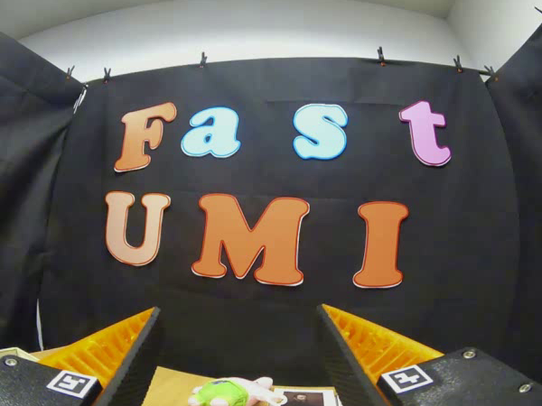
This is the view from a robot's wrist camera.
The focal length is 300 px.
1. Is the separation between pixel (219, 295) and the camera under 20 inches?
Nope
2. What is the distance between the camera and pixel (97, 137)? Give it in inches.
47.1
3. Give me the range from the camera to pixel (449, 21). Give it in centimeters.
187.7
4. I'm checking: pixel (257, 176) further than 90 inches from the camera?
Nope
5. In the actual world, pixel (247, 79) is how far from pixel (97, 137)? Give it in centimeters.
76.8
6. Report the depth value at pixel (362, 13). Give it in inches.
75.5
